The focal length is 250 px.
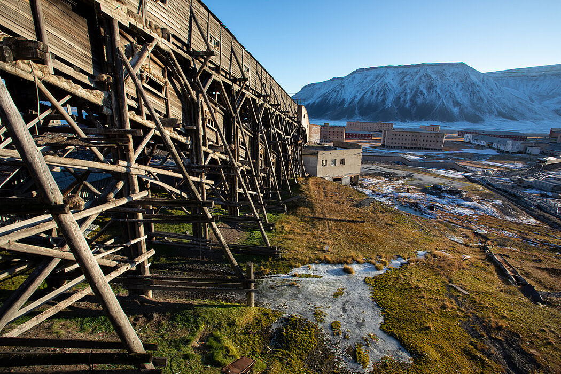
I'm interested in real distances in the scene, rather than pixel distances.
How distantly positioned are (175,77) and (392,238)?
13909 millimetres

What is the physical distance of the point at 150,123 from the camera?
675 centimetres

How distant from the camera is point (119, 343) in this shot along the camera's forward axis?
125 inches

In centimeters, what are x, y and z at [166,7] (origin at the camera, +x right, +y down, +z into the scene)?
(-338, -533, 731)

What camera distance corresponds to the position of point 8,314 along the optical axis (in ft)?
11.5

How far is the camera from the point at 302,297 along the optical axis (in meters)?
8.39

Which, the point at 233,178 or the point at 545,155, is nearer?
the point at 233,178

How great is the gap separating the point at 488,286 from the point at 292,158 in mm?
15528

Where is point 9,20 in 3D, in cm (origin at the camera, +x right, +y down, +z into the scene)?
(-474, -293, 431)

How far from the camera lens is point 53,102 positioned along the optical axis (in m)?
4.36

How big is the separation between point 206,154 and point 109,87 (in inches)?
192

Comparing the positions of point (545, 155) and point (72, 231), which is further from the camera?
point (545, 155)

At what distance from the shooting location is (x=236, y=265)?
260 inches

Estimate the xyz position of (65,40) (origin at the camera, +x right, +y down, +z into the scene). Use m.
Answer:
(-4.51, -3.07, 5.15)

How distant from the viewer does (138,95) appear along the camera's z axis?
6.48 metres

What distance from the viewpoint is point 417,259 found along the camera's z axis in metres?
12.4

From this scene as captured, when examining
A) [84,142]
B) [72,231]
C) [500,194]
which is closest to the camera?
[72,231]

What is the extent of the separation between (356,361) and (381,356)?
2.68ft

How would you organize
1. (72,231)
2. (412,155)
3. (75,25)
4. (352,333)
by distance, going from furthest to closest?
(412,155)
(352,333)
(75,25)
(72,231)

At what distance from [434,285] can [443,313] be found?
1.95 m

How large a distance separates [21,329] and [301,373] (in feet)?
17.3

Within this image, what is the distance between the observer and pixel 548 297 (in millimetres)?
11188
